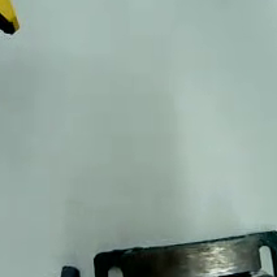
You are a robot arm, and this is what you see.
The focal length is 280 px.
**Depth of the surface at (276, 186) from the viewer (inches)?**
7.6 in

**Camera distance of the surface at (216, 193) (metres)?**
0.198 m

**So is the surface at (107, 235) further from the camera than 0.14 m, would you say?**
yes

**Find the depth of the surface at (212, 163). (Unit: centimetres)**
20.7 cm

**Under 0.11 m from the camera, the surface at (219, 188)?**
no

